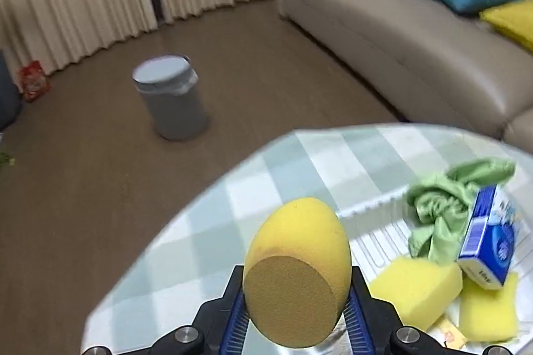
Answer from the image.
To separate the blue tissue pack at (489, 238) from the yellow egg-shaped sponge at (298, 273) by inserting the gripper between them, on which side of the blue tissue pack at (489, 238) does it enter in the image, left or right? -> left
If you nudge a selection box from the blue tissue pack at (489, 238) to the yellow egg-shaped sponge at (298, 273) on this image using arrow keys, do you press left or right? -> left
